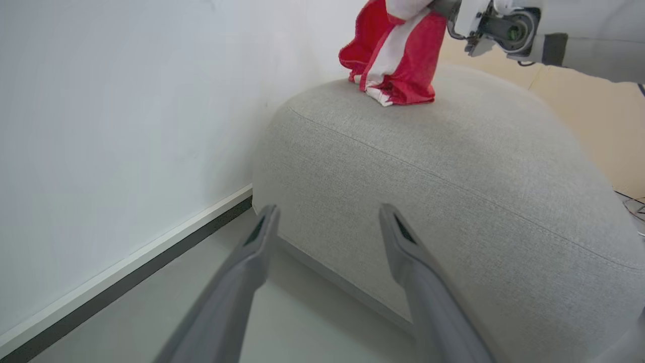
[request] Who's closer to the camera, the striped garment at (398, 60) or pixel (336, 62)?
[reply] striped garment at (398, 60)
[request] Who's closer to the camera, pixel (530, 161) or pixel (293, 22)?
[reply] pixel (530, 161)
[request] Who's closer to the camera, pixel (188, 347) or pixel (100, 319)?
[reply] pixel (188, 347)
[request] Who's closer to the camera, pixel (150, 326) or pixel (189, 282)?
[reply] pixel (150, 326)
[request] need distance pixel (150, 326) to the striped garment at (398, 60)
Use inches.
[reply] 22.4
